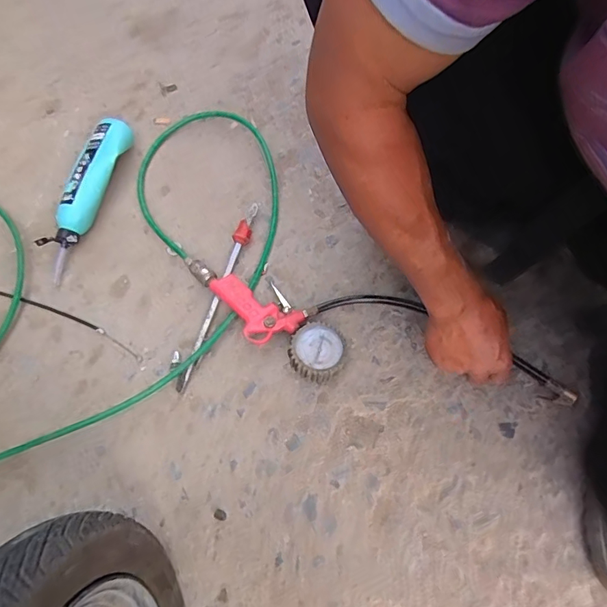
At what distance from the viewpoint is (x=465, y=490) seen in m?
0.519

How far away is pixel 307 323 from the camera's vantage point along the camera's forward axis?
22.22 inches

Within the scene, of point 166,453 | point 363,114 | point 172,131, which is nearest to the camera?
point 363,114

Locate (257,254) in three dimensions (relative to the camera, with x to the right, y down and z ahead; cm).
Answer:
(-6.5, -6.9, 63.7)

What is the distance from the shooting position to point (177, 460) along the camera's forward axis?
546mm

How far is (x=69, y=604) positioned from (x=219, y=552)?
21.8 centimetres

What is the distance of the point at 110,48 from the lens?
2.511 feet

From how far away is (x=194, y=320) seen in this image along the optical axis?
604 mm

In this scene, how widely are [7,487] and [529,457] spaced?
623 millimetres

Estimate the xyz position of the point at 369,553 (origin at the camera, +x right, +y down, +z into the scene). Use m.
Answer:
(0.073, 0.276, 0.502)

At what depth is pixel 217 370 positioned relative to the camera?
22.81 inches

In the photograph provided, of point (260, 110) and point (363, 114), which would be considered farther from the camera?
point (260, 110)

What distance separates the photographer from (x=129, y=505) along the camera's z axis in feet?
1.743

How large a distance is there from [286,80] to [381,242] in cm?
47.4

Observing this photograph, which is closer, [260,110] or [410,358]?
[410,358]

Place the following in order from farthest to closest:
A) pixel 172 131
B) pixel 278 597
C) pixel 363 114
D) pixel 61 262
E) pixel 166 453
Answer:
pixel 172 131 > pixel 61 262 > pixel 166 453 > pixel 278 597 > pixel 363 114

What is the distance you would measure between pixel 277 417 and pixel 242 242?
239mm

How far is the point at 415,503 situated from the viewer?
516 millimetres

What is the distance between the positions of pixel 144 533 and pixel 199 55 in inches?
28.59

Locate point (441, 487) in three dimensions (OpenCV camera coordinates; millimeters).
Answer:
(158, 211, 521)

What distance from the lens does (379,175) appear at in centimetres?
35.5

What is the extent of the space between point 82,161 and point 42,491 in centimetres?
44.8

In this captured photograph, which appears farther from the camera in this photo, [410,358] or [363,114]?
[410,358]
